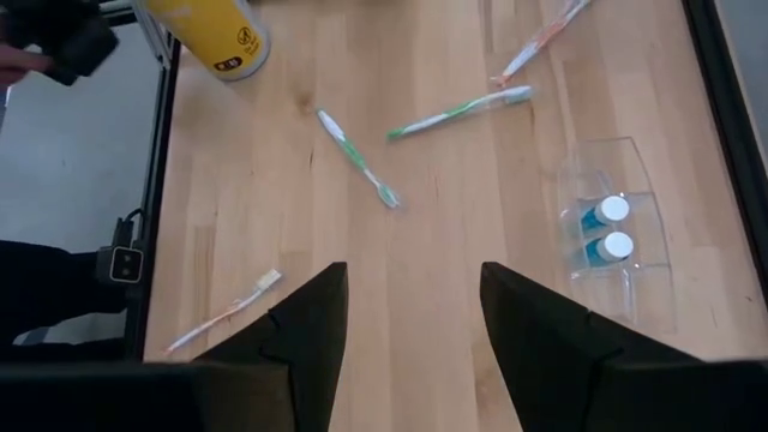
**Question:** If you stood facing the lens, would the toothbrush at (388,196) be on your right compared to the white cap at (612,209)?
**Answer:** yes

**Question:** Which side of the gripper, from the camera's view, would an incorrect description put the white cap at (612,209) on, right or left?
**Answer:** left

